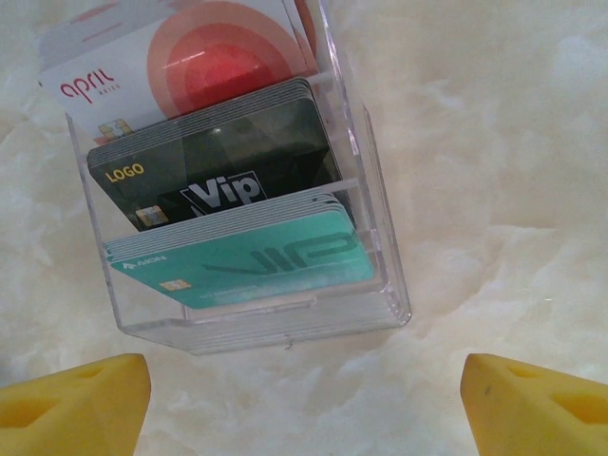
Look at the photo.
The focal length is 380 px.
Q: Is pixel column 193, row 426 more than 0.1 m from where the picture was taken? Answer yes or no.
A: Yes.
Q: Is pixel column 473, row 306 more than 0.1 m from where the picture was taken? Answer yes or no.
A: Yes.
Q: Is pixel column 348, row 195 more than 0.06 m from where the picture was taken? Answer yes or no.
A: Yes.
